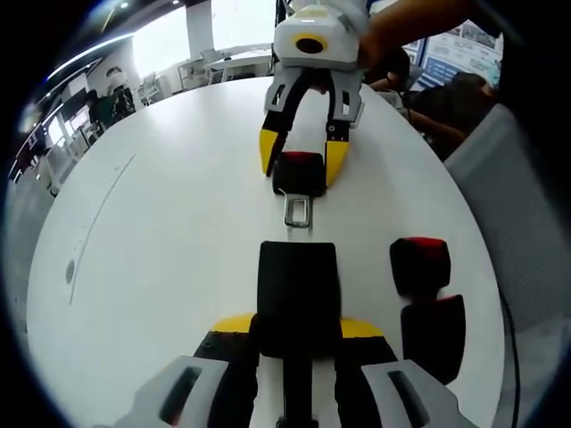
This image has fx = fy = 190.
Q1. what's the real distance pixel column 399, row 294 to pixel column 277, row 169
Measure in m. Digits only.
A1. 0.154

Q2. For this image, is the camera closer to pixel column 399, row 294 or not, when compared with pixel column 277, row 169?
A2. yes

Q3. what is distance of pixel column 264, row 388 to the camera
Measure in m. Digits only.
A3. 0.095

